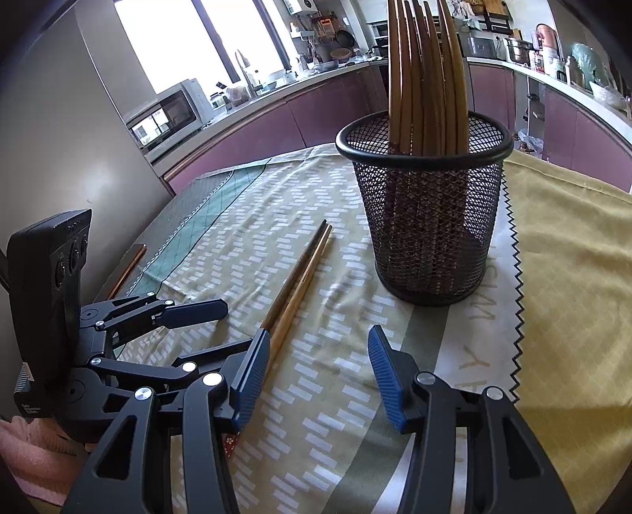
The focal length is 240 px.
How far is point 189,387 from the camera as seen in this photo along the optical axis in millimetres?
68

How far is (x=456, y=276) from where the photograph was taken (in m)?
0.12

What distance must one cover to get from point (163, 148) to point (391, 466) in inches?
42.73

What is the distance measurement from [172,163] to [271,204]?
594 millimetres

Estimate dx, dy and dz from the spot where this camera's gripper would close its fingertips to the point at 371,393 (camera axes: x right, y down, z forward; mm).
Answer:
(28, 28, -11)

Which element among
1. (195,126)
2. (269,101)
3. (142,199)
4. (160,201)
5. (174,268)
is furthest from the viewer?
(269,101)

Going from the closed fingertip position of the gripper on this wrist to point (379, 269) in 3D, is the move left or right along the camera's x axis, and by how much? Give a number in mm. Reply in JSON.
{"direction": "right", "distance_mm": 41}

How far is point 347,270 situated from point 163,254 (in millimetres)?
291

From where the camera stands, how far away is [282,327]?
0.16 m

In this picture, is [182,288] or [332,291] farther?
[182,288]

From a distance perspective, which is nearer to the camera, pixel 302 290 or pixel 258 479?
pixel 258 479

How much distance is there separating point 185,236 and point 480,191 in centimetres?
35.7

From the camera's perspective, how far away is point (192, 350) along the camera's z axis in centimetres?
17.8

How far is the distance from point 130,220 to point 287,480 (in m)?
0.66

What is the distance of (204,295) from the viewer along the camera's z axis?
0.22 meters

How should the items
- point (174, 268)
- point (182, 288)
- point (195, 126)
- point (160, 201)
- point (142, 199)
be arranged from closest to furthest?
point (182, 288) < point (174, 268) < point (142, 199) < point (160, 201) < point (195, 126)

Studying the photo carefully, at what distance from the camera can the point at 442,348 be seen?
0.12 metres

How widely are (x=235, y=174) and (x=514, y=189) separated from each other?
43.2cm

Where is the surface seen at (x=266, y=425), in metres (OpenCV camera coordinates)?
(-0.030, 0.090, 0.123)

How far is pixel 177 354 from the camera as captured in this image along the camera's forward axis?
0.590 feet

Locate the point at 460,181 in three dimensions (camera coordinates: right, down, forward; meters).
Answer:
(0.055, -0.035, 0.076)

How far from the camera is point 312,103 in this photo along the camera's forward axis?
1.13 metres

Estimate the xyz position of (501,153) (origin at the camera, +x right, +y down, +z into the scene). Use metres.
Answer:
(0.070, -0.046, 0.063)

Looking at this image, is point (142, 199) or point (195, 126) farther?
point (195, 126)

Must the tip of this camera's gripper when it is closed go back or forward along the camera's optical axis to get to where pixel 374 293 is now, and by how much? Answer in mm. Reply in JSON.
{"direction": "forward", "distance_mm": 30}

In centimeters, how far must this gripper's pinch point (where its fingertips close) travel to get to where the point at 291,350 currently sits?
3.2

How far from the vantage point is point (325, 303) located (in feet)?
0.55
